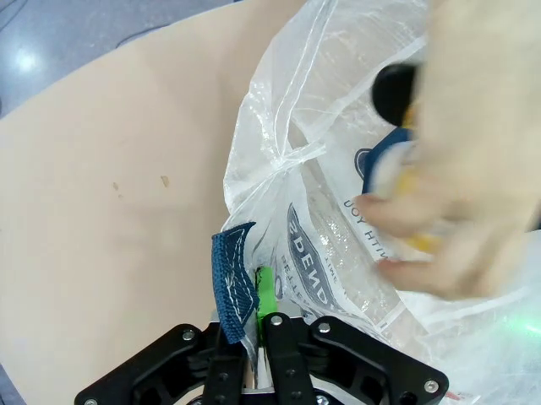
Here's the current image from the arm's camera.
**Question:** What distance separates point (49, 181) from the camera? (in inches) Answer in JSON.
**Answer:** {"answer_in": 12.0}

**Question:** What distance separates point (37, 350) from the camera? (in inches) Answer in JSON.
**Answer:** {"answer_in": 11.4}

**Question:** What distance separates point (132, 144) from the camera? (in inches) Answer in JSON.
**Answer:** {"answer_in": 12.7}

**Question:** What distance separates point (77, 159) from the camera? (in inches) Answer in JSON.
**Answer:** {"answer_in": 12.3}

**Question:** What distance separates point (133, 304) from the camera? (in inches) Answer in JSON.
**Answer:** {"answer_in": 12.4}

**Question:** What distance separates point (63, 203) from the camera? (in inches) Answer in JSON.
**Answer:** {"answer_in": 12.1}

